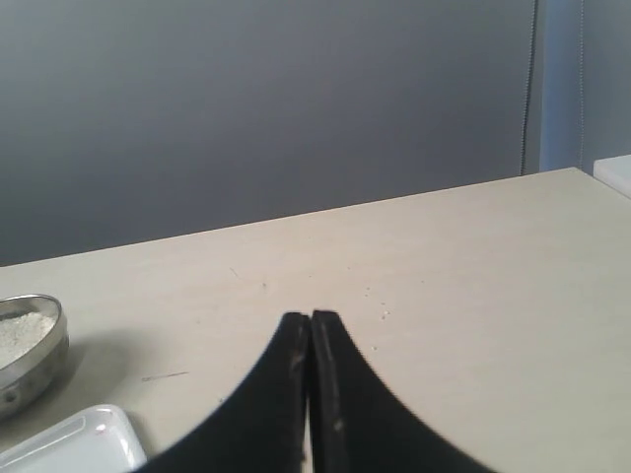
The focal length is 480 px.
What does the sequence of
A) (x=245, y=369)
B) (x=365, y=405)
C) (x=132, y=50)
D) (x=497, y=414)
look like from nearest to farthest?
(x=365, y=405) < (x=497, y=414) < (x=245, y=369) < (x=132, y=50)

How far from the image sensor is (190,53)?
87.5cm

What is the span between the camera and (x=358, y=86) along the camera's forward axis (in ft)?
3.031

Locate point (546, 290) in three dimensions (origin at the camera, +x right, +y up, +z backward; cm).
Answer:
(22.0, -7.0, -46.4)

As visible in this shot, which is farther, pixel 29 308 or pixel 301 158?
pixel 301 158

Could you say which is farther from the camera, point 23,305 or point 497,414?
point 23,305

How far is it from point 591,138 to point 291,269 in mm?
727

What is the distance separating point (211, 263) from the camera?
0.618m

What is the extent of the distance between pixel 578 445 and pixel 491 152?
2.492ft

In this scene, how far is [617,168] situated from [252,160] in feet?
2.011

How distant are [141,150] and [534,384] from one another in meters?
0.797

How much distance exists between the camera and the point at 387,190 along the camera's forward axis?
101.7 centimetres

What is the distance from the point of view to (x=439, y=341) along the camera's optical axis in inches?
16.66

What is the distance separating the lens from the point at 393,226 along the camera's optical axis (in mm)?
629

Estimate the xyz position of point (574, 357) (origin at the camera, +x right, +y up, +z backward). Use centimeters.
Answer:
(20.4, -11.1, -38.6)

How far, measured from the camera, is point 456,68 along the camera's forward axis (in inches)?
36.41

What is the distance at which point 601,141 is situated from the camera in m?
0.949
